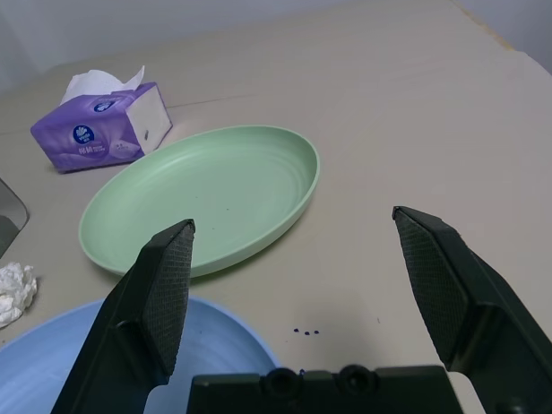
1. Point <32, 100> is less than 2000 millimetres from camera, true? Yes or no?
Yes.
2. What is the depth value of point <482, 248> (millimetres)? Leave out the unit.
204
3. Give me the depth of point <117, 365>. In millimetres, please. Leave out the unit.
79
